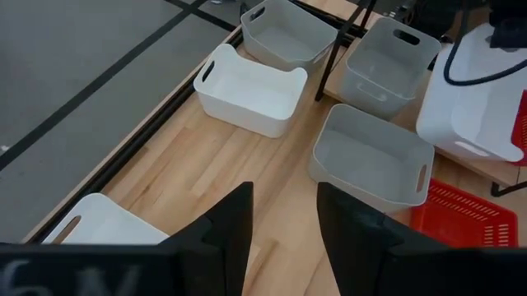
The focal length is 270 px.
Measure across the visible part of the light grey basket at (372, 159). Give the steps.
Physical span ~ 21.2 cm
Edge pixels: (319, 136), (427, 186)
Span in pixels = sqrt((427 - 319)**2 + (186 - 136)**2) = 119 px
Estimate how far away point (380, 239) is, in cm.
6.3
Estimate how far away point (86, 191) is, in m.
0.447
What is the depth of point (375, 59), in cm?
60.9
